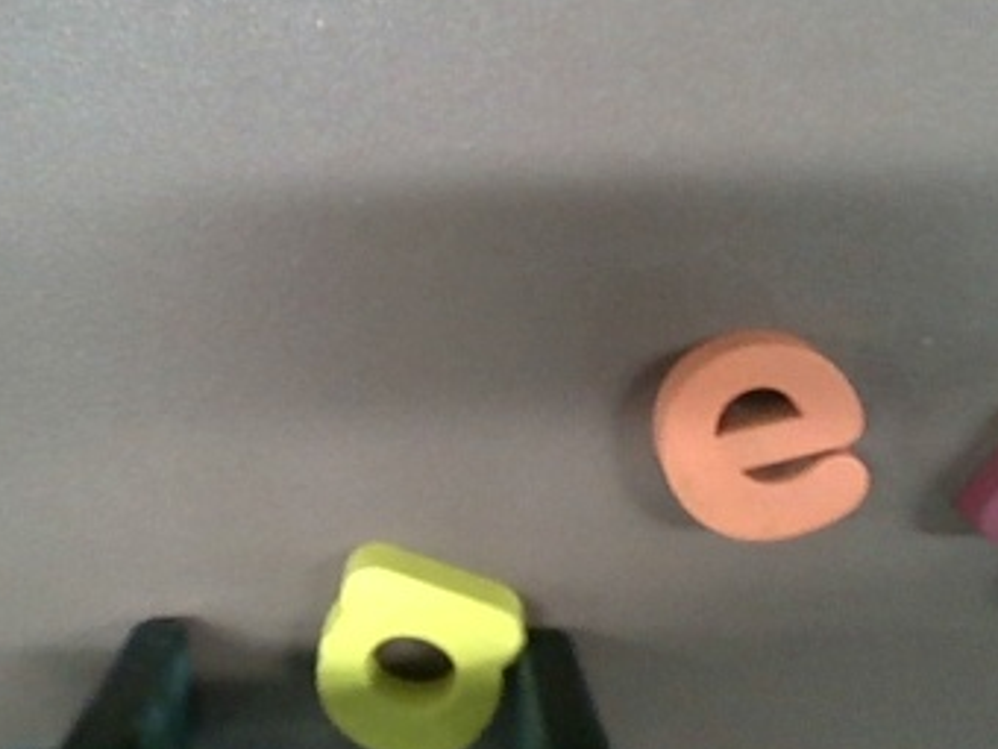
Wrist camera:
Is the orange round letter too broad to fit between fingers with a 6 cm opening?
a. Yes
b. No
b
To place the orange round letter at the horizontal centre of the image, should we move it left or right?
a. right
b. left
b
